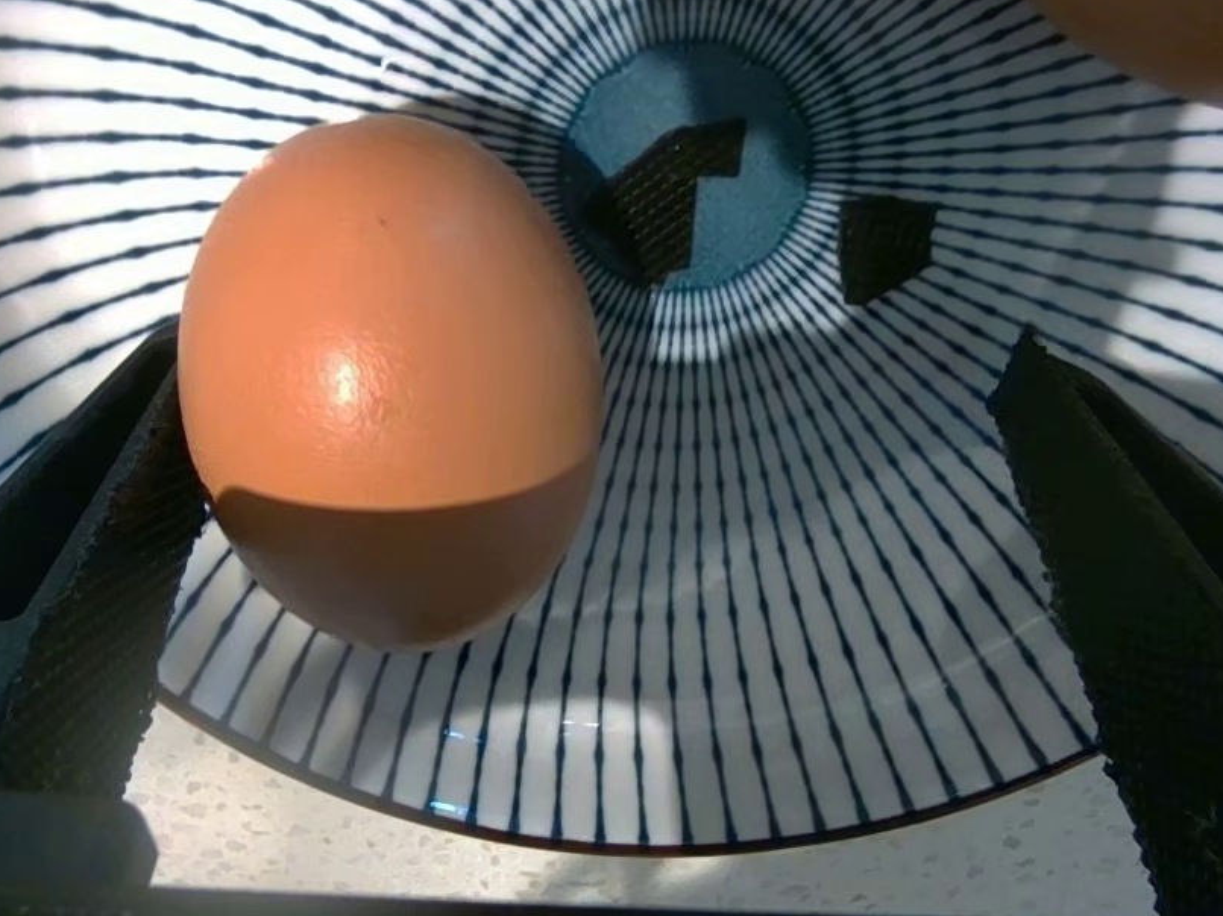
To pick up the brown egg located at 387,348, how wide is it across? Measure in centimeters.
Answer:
4.0 centimeters
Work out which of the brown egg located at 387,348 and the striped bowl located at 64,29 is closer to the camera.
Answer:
the brown egg
